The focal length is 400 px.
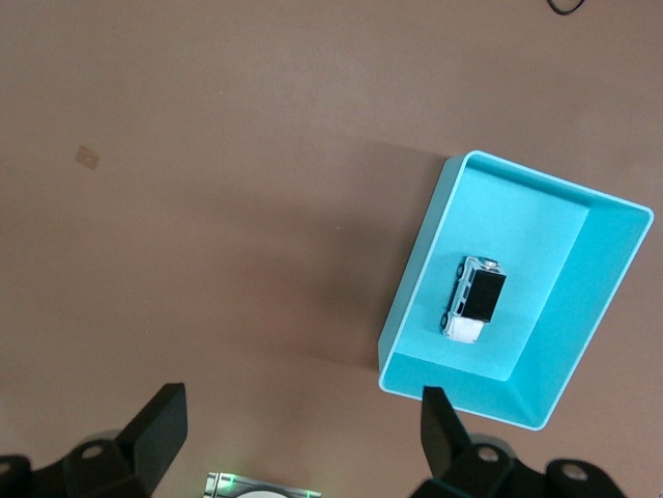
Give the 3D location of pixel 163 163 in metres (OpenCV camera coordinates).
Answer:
(-0.234, -0.119, 0.547)

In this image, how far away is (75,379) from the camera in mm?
633

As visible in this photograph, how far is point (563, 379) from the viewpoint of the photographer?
0.525m

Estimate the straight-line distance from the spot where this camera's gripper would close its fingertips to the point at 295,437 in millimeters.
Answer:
562

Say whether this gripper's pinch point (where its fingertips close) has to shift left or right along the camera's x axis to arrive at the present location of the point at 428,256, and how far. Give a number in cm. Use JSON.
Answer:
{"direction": "right", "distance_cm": 12.4}

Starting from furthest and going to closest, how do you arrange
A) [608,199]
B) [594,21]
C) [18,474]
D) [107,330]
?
[107,330] > [594,21] > [608,199] > [18,474]

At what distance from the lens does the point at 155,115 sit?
531mm

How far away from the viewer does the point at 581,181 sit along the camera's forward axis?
556mm

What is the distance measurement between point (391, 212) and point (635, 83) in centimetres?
36.1

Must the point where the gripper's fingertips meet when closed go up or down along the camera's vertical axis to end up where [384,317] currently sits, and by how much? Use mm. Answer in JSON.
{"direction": "down", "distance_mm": 42}

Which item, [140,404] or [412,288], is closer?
[412,288]

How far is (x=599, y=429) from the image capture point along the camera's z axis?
2.174 feet

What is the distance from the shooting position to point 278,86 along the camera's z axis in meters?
0.522

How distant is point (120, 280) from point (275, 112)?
1.098 feet

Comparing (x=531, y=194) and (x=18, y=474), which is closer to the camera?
(x=18, y=474)

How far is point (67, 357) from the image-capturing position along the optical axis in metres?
0.623

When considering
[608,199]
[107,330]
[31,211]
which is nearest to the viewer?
[608,199]

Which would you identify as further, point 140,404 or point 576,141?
point 140,404

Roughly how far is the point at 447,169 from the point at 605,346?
15.44 inches

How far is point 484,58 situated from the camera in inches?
20.28

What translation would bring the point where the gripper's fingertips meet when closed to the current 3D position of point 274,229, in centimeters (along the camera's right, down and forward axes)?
(-7.4, -8.9, 40.7)

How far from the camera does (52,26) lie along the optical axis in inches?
19.79

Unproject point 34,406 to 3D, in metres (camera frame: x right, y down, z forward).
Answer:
(-0.486, 0.252, 0.645)

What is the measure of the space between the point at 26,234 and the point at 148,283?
18.4 cm

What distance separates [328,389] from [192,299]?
256 millimetres

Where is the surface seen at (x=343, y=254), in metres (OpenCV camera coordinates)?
(0.014, 0.006, 0.582)

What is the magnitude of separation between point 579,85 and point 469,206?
21.0 centimetres
